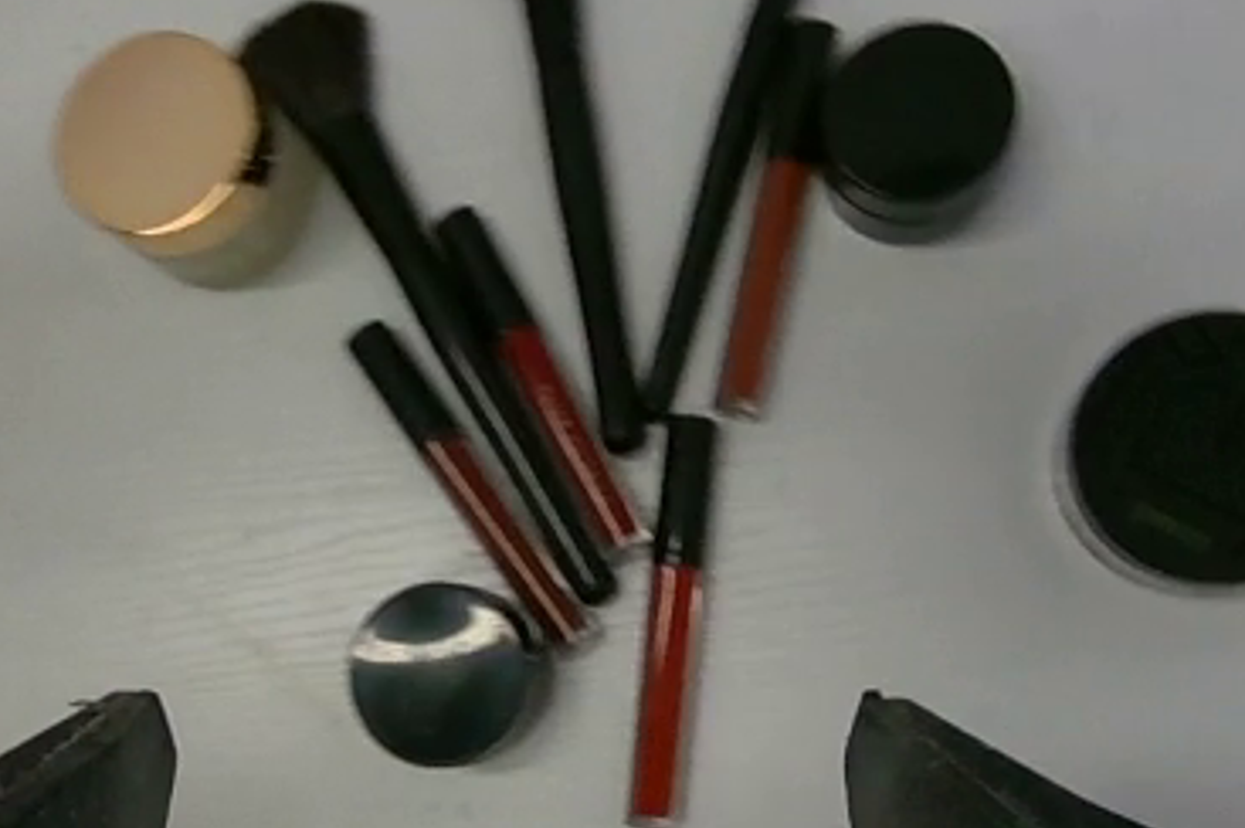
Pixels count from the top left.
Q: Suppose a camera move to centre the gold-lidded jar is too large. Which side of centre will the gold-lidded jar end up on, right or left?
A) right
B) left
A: A
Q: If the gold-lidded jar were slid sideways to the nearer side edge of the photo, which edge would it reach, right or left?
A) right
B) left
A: B
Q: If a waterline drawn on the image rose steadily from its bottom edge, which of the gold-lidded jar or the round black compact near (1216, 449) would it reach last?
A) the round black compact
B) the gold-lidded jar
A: B
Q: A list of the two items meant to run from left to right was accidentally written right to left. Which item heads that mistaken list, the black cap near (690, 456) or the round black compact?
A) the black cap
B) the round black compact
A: B
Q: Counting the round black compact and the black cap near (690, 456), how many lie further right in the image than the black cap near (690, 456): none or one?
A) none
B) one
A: B
